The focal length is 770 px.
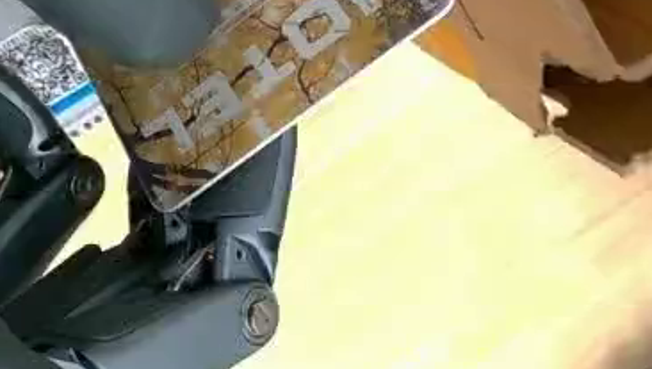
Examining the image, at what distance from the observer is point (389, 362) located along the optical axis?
0.358m

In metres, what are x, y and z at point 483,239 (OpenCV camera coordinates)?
(0.065, 0.023, 0.344)

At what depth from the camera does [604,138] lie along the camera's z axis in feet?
0.581

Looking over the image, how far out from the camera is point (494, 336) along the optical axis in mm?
375

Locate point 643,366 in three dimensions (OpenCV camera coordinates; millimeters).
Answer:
(158, 91, 424)

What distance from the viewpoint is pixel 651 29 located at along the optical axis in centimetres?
15.8

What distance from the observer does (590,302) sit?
0.387 metres

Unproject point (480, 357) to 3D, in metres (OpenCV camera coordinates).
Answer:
(0.069, 0.080, 0.378)

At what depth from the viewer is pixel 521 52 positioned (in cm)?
17.9

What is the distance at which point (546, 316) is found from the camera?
381 mm

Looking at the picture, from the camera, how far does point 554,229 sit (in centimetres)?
35.5

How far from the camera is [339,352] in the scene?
1.126ft
